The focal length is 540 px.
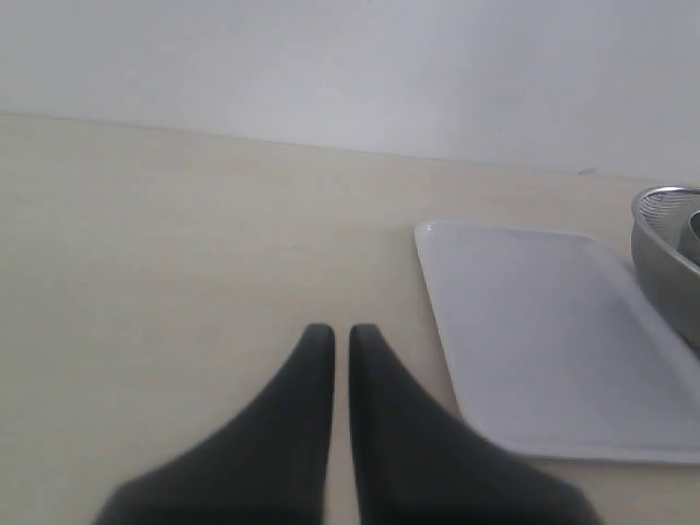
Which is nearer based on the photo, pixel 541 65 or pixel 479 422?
pixel 479 422

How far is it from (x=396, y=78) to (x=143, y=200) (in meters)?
0.303

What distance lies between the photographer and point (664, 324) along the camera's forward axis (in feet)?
1.457

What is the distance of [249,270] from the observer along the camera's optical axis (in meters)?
0.429

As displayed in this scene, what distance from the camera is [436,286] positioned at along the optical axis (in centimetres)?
44.6

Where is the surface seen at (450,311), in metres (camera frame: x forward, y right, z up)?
(0.421, 0.080, -0.057)

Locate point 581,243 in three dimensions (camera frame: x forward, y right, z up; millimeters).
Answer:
(537, 232, -5)

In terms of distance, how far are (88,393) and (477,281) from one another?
0.995 feet

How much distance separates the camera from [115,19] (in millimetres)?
564

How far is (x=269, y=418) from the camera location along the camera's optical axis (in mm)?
77

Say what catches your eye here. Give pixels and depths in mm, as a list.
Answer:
- tray (547,340): 408 mm

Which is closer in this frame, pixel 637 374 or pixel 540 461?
pixel 540 461

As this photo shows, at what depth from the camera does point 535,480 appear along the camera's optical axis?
5.9 centimetres

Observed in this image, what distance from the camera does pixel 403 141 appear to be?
651mm

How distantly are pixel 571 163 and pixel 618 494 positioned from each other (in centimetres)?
45.8

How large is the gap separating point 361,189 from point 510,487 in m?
0.525

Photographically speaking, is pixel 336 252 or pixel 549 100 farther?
pixel 549 100

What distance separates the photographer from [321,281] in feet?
1.411
